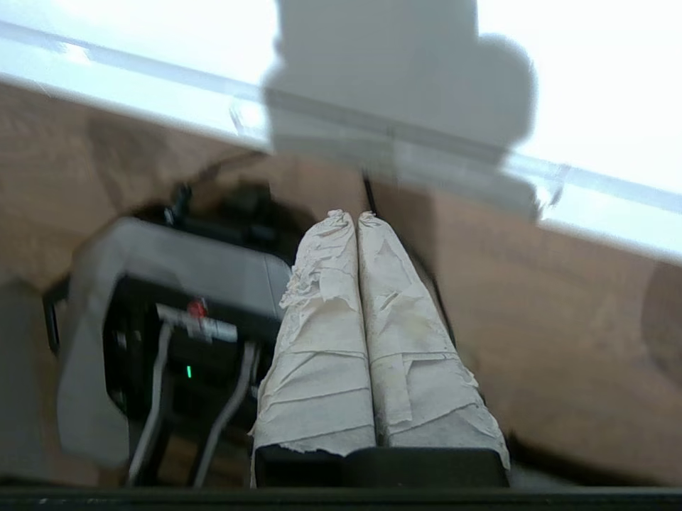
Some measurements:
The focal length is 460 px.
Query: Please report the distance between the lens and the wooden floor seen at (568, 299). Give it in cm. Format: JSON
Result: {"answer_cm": 78.3}
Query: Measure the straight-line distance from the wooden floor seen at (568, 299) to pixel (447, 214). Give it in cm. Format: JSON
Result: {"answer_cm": 25.0}
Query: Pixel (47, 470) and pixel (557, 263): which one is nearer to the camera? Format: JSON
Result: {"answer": "pixel (557, 263)"}
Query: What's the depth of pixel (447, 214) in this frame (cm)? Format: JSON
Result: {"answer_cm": 76.0}
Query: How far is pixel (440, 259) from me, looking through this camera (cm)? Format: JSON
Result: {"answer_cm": 80.0}
